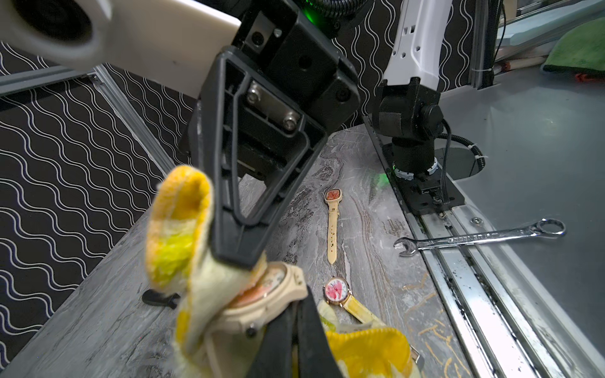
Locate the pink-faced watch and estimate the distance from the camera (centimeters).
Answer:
[336,289], 26.7 centimeters

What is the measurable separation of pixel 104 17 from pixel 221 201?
82 mm

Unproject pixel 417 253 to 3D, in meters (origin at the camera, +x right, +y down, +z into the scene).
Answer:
(0.157, 0.092, 0.278)

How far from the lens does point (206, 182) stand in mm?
63

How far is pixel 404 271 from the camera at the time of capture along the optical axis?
0.266 m

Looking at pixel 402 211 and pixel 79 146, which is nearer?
pixel 402 211

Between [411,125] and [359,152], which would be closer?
[411,125]

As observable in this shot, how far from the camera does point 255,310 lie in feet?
0.232

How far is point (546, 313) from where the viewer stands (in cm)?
19.2

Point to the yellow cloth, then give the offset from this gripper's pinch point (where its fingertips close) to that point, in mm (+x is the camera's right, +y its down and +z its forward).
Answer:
(176, 235), offset (-36, -35, -33)

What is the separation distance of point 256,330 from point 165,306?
0.380 metres

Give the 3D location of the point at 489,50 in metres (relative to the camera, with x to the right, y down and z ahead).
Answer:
(0.459, -0.286, 0.504)

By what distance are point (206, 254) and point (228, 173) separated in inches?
1.08

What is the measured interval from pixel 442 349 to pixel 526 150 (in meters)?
0.336

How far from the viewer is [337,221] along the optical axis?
1.201ft

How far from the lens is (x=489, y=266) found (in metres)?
0.237

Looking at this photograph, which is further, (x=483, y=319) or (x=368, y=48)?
(x=368, y=48)

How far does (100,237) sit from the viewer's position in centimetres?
57.4

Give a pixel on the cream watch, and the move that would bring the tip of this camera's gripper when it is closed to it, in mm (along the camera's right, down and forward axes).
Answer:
(262,316), offset (-12, -7, -25)

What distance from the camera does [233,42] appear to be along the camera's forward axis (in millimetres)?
103

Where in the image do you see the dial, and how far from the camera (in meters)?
(267, 286), 0.077 meters
